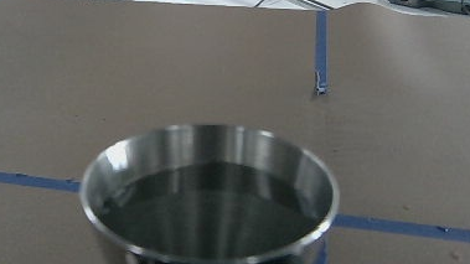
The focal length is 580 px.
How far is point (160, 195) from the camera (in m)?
0.125
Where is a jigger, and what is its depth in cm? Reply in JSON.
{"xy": [211, 216], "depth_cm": 12.5}
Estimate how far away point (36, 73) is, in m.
0.482
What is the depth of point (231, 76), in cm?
47.2
